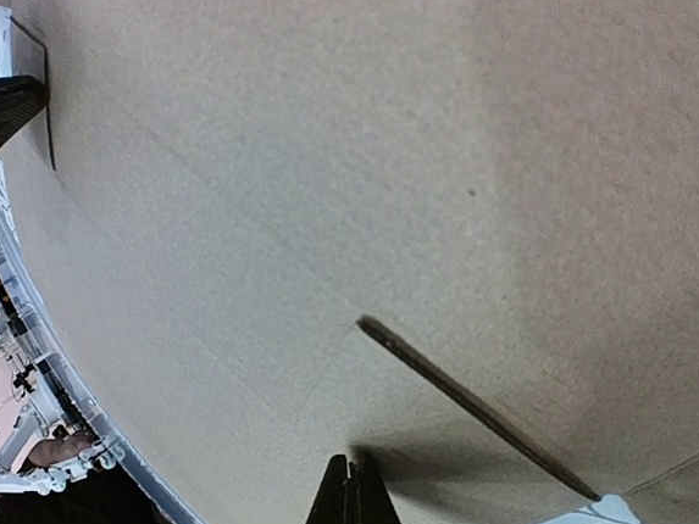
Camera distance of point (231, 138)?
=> Approximately 7.2 cm.
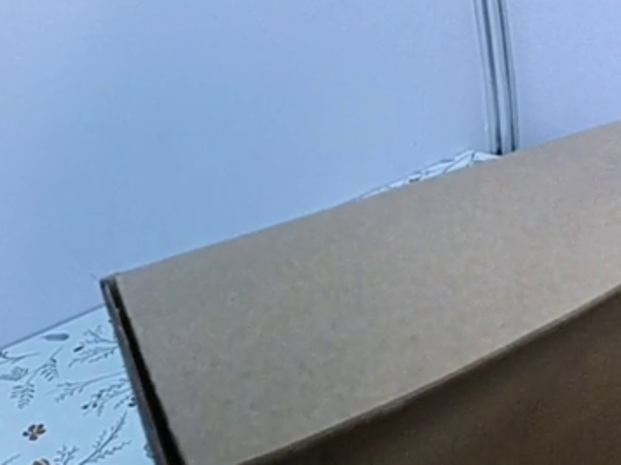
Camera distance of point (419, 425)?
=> Approximately 15.2 cm.
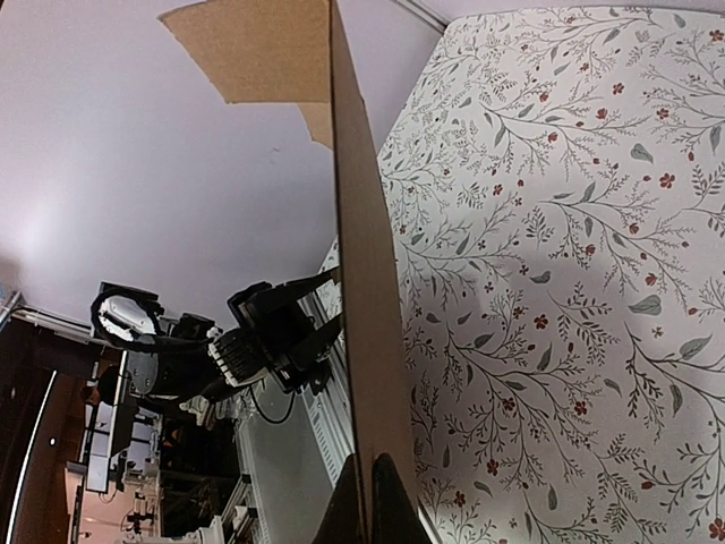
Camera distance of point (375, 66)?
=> Approximately 77.8 cm.
